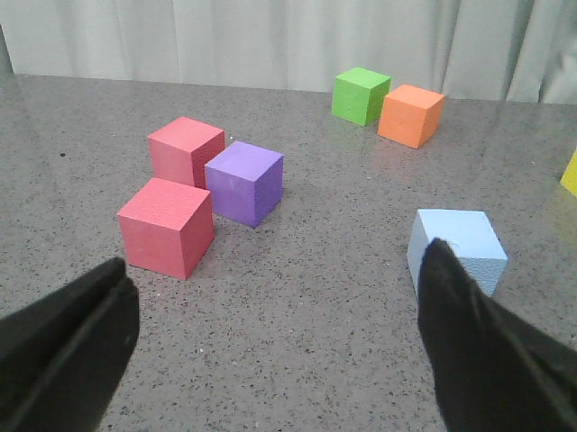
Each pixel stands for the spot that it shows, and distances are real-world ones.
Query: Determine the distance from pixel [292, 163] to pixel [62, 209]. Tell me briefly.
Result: About 26.9 cm, straight-line.
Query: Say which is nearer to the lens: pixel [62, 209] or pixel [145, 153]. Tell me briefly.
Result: Closer: pixel [62, 209]
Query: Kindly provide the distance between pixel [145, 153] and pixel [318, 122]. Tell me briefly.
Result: It comes to 25.1 cm.
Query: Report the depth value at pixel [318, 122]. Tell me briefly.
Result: Roughly 66.0 cm from the viewpoint.
